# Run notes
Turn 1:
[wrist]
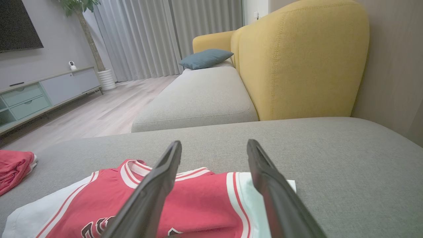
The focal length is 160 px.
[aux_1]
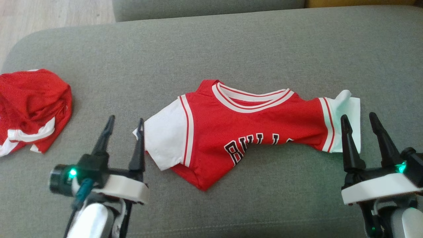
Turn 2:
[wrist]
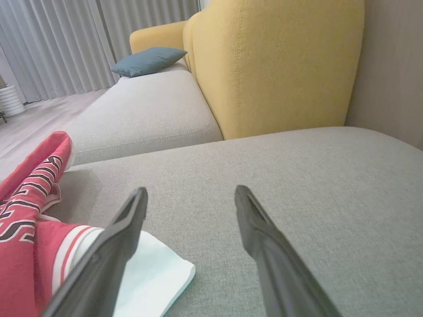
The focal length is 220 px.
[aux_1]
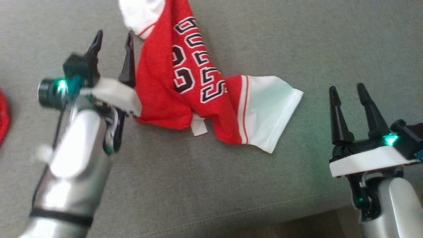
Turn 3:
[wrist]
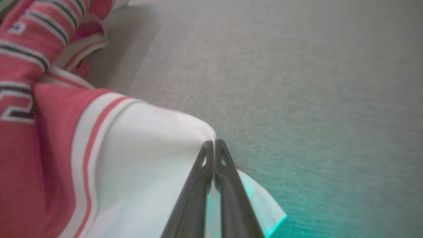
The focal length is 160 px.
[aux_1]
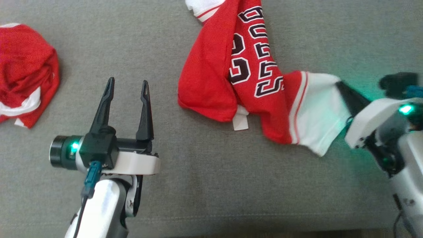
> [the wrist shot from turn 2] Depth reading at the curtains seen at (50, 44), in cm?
307.5 cm
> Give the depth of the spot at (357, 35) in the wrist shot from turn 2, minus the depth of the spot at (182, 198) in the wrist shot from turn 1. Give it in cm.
27.4 cm
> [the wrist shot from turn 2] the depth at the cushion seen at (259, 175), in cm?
32.3 cm
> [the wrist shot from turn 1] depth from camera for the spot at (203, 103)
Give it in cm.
71.9 cm
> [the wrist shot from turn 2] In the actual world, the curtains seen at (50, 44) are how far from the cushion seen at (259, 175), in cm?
408.8 cm
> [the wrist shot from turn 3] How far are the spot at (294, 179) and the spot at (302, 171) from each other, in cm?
0.8 cm
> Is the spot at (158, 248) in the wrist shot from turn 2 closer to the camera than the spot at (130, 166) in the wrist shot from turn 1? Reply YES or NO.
YES
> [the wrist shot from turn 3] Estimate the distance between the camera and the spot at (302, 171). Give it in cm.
10.5 cm
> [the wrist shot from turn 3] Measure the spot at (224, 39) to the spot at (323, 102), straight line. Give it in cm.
12.1 cm
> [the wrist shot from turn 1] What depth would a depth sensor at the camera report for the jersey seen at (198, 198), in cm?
22.0 cm
